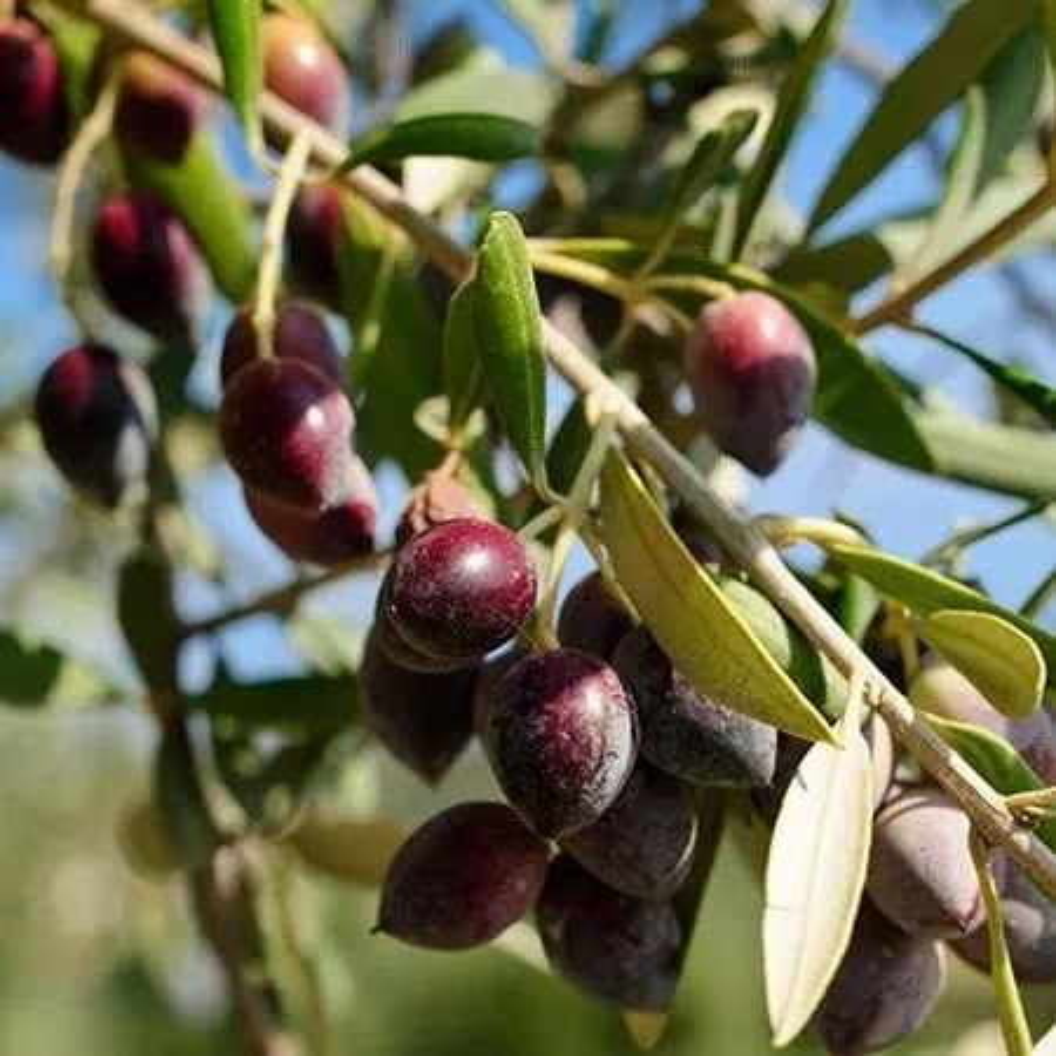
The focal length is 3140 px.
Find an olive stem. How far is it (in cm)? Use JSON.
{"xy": [71, 188], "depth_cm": 42.6}
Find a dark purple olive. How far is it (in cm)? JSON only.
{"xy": [562, 740], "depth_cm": 32.2}
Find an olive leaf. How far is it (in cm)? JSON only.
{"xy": [815, 876], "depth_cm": 32.2}
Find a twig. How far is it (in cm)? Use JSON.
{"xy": [285, 594], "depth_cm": 50.0}
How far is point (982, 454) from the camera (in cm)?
42.1
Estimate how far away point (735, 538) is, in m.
0.34
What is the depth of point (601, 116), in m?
0.52
